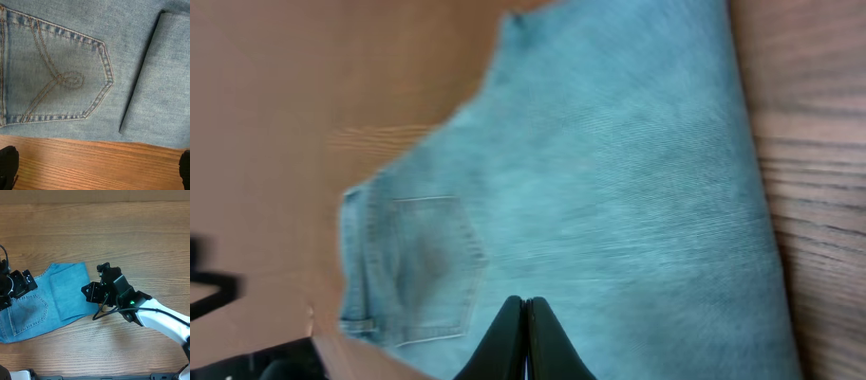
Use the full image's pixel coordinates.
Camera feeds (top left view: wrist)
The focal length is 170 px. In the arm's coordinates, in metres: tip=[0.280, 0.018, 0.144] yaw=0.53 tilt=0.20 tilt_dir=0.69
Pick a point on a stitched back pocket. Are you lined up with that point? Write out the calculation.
Stitched back pocket: pixel (50, 79)
Going straight down, the gripper lands at: (78, 77)
Error right in the image ≈ -0.036 m
Error up in the image ≈ -0.001 m
Image right, in the arm's axes = (cos(yaw), sin(yaw)) = (cos(0.53), sin(0.53)) = (0.863, 0.506)
Image up, in the arm's axes = (-sin(yaw), cos(yaw)) = (-0.506, 0.863)
Move = error right × image right + error up × image up = -0.036 × (0.863, 0.506) + (-0.001) × (-0.506, 0.863) = (-0.031, -0.019) m
Goal = tip + move = (0.280, 0.018) + (-0.031, -0.019) = (0.249, -0.001) m
Length of the move = √((-0.031)² + (-0.019)²) = 0.036 m
Lined up (within 0.02 m)? 0.036 ≥ 0.02, so no
